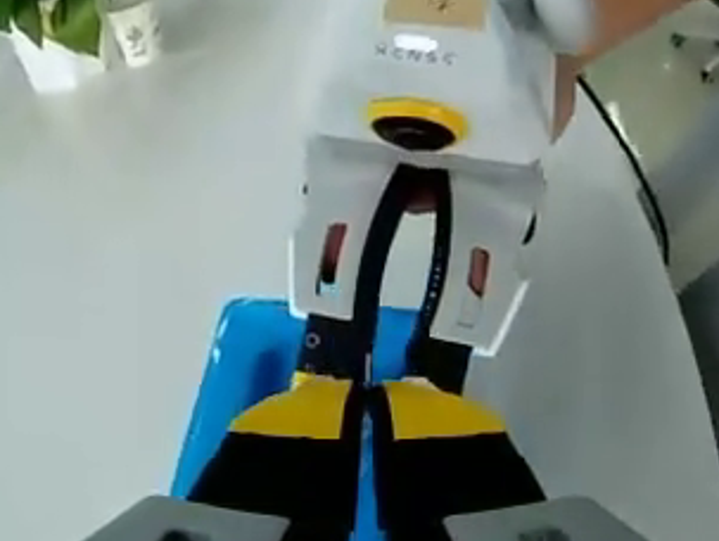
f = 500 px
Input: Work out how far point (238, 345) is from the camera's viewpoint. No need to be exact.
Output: About 28 centimetres
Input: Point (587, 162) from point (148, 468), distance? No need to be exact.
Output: About 40 centimetres
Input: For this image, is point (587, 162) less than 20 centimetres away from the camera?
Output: No
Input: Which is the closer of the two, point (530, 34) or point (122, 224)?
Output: Point (530, 34)
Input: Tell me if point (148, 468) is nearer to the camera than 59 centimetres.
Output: Yes
